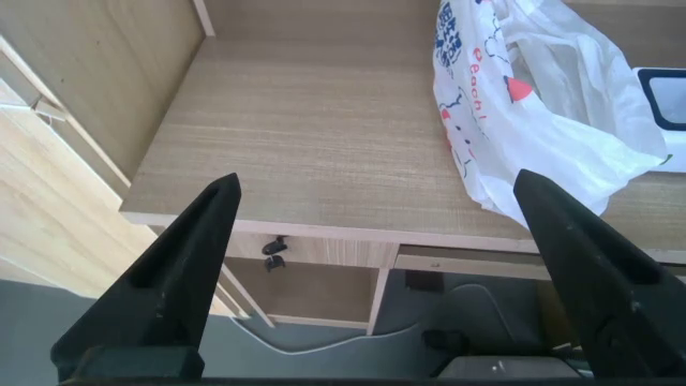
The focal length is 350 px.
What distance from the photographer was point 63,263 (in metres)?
0.69

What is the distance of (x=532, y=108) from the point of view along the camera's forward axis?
0.918 feet

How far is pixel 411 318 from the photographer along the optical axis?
947 millimetres

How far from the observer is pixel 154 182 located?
0.39 m

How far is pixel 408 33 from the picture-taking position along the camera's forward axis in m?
0.53

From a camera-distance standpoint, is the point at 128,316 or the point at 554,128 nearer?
the point at 128,316

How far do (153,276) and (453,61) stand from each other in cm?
38.2

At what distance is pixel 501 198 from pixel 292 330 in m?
0.75

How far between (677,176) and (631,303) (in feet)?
1.49

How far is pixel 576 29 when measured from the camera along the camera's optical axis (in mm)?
414

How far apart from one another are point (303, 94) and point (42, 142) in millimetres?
277

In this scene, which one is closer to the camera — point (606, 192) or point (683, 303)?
point (683, 303)

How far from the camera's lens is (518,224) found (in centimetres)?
35.4

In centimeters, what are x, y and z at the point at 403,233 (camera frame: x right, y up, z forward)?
(6.5, -3.2, 35.0)

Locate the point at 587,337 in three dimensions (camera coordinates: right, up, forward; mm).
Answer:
(63, -34, 88)

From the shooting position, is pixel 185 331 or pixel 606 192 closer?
pixel 185 331

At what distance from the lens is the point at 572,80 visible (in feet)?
1.35

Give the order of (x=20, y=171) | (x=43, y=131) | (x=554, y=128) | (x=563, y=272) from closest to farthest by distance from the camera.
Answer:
(x=563, y=272) < (x=554, y=128) < (x=43, y=131) < (x=20, y=171)

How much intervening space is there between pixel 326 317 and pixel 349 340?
122mm

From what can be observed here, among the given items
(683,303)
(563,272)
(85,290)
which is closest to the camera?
(683,303)

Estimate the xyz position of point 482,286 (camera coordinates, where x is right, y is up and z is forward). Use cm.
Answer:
(40.6, -23.9, 98.7)

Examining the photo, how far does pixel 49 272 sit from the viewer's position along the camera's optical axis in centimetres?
76.7

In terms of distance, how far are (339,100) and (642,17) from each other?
1.743 feet
